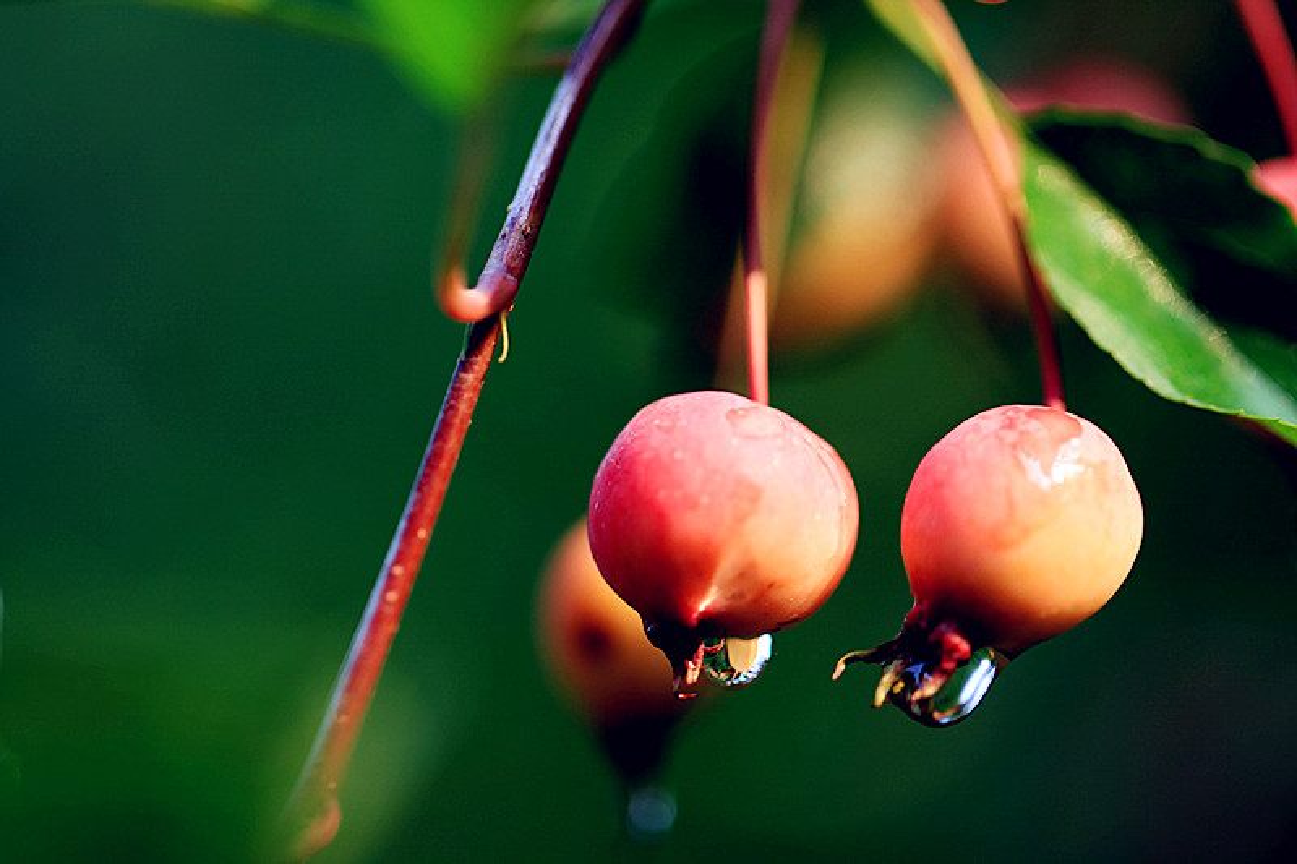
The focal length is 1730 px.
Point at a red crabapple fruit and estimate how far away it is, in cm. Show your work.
Position in the image: (1004, 551)
Edge pixels: (903, 707), (1088, 422)
Apparent span = √((1088 - 903)² + (707 - 422)²) = 340 px
Real span ≈ 1.5 cm
Depth = focal length × real span / apparent span = 1730 × 1.5 / 340 = 7.6 cm
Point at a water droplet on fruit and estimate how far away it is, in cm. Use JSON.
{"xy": [949, 691], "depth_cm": 7.7}
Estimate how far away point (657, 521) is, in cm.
7.5
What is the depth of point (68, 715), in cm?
6.1
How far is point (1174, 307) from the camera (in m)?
0.089
